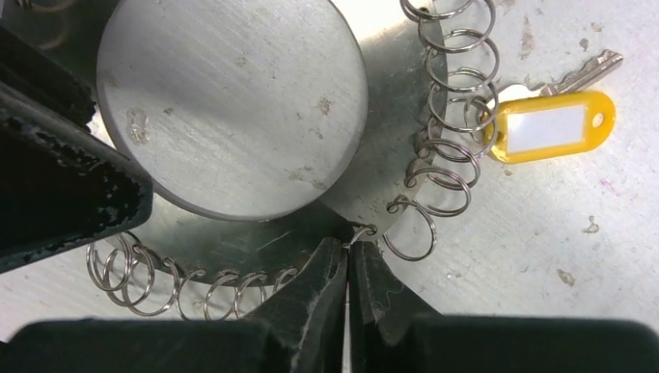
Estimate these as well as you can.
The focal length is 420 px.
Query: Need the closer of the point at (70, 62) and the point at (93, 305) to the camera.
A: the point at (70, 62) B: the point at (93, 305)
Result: A
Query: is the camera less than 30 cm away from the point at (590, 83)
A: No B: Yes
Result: B
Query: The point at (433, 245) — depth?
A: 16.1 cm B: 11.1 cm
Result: A
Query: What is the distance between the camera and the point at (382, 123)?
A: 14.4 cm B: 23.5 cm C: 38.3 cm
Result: A
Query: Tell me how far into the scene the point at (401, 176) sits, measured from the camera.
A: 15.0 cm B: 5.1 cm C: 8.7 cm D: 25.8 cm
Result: A
